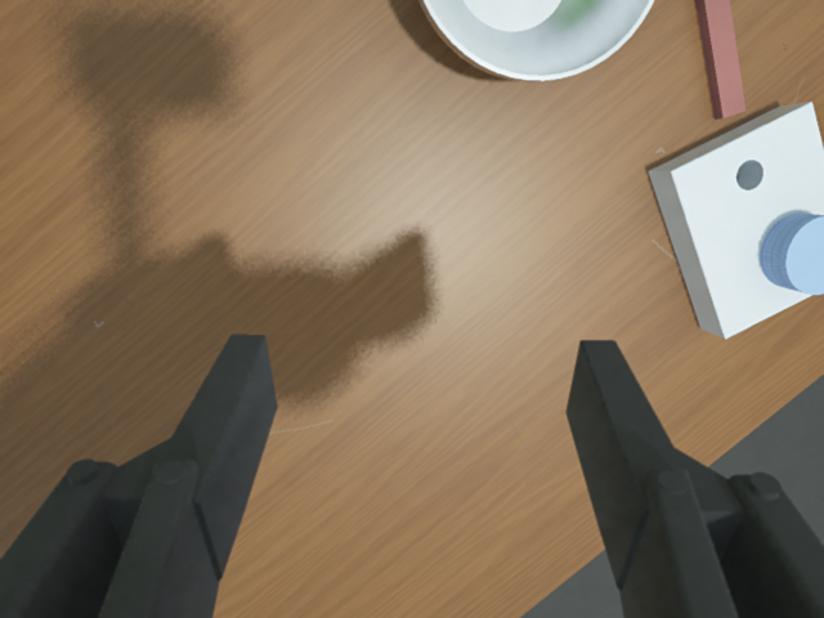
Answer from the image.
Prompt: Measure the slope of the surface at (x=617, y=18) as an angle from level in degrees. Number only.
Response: 66

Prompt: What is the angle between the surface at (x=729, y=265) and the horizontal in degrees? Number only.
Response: 0

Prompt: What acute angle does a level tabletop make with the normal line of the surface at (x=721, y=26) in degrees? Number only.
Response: 90

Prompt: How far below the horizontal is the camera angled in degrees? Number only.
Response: 74

